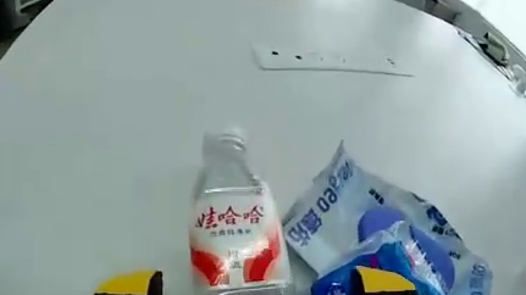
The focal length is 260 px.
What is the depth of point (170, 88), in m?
0.256
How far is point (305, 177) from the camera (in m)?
0.215
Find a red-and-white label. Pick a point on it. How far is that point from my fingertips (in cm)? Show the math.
Where the fingertips would meet: at (252, 259), depth ≈ 12.4 cm
Red-and-white label: at (237, 240), depth ≈ 11.8 cm
Forward = object depth − fingertip depth = 11.8 − 12.4 = -0.6 cm
Right of the fingertips ≈ -0.7 cm
Down from the fingertips ≈ -1.2 cm
Total distance = √(forward² + right² + down²) = √((-0.6)² + (-0.7)² + (-1.2)²) = 1.5 cm
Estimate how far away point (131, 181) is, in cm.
18.5
